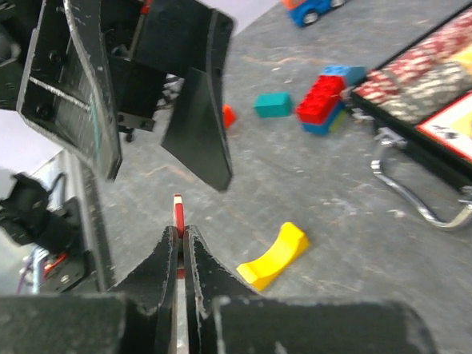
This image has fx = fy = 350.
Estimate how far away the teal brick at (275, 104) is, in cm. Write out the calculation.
Actual size ≈ 5.4 cm
Endpoints: (253, 106), (292, 104)
Apparent size = √((292 - 253)² + (106 - 104)²) = 39 px
Distance = focal length × actual size / apparent size = 350 × 5.4 / 39 = 48.5 cm
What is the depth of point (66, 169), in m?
0.761
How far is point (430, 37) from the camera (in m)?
0.381
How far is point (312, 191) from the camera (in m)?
0.407
